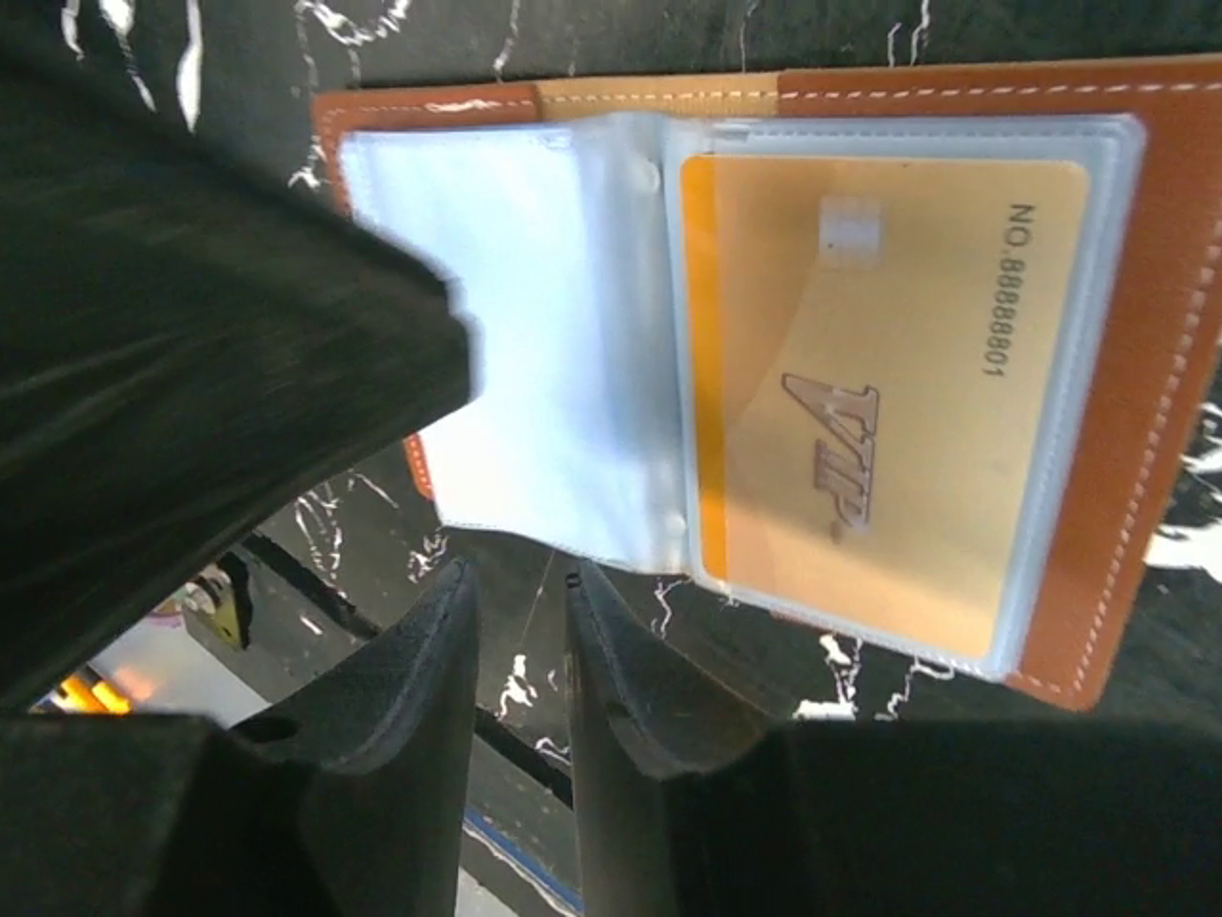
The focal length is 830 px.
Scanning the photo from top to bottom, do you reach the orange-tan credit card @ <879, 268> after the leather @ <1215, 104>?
Yes

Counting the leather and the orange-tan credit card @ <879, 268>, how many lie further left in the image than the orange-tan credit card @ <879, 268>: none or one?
None

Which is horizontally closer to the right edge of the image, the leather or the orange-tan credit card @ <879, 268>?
The leather

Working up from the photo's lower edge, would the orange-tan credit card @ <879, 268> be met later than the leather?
No

